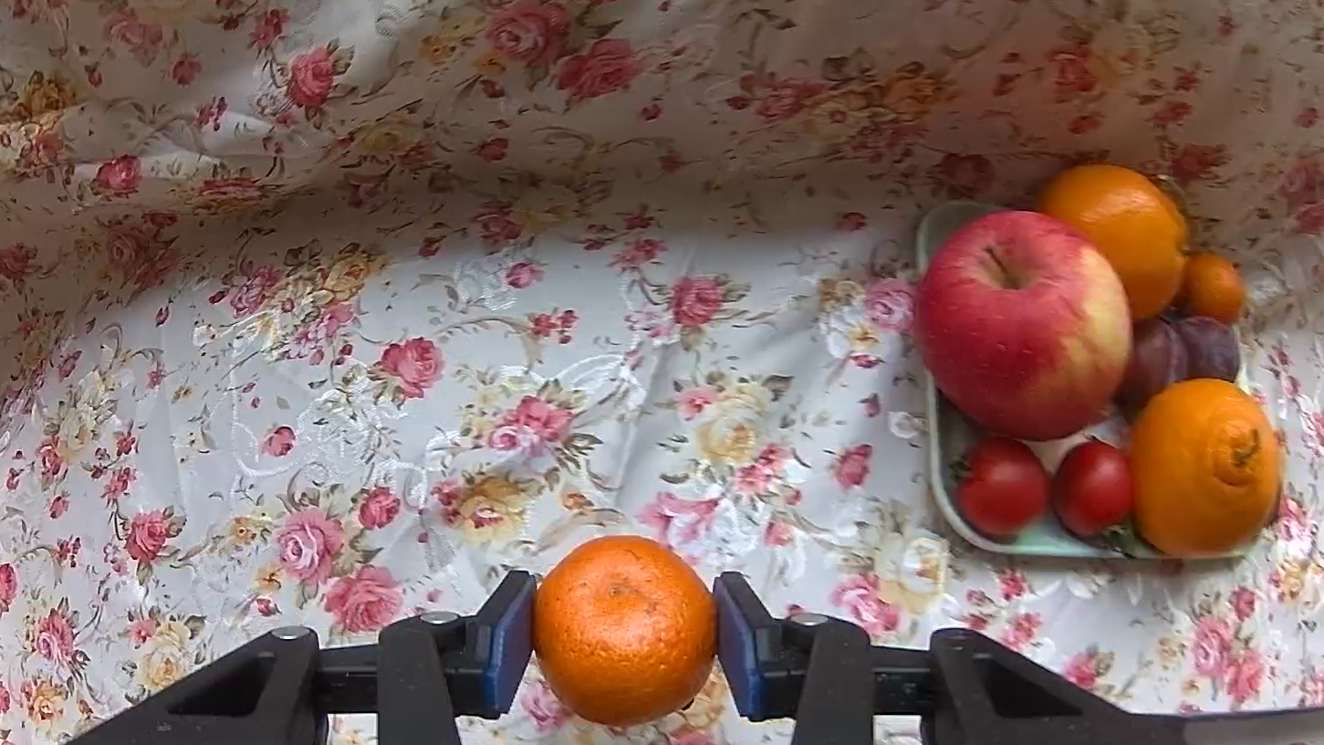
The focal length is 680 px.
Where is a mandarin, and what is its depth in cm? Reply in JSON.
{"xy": [620, 614], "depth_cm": 12.8}
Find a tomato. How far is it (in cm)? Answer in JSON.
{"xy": [1006, 487], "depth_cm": 20.0}
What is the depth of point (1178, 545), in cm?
18.6
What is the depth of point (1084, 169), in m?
0.207
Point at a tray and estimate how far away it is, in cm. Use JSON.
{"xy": [954, 433], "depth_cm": 22.6}
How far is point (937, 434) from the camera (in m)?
0.225
